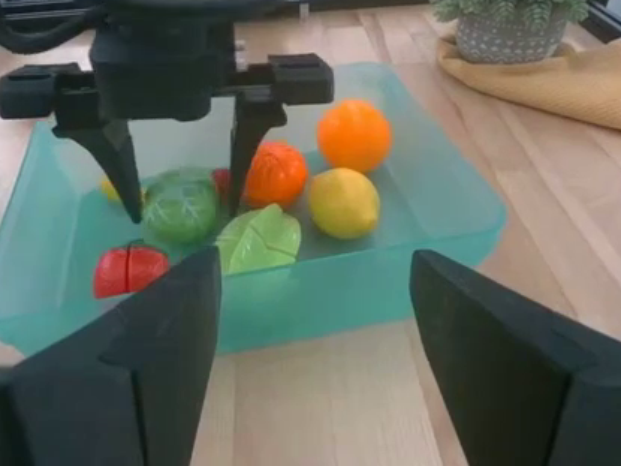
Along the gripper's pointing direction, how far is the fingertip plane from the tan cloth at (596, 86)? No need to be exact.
31 cm
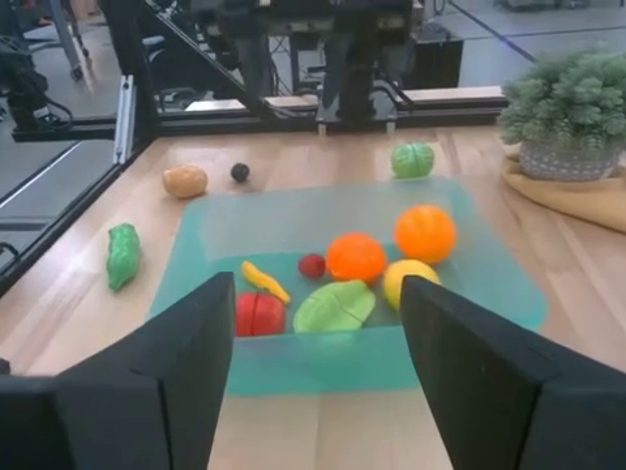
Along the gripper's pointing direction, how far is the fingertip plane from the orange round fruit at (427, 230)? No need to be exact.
25 cm
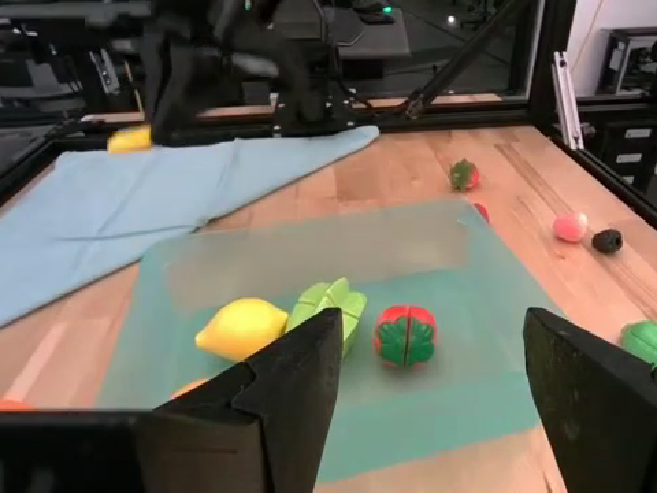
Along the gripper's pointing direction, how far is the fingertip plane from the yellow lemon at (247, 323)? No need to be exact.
17 cm
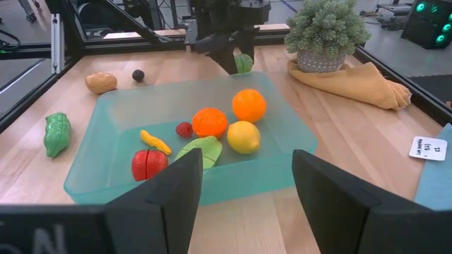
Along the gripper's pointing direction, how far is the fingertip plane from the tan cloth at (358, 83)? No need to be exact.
32 cm
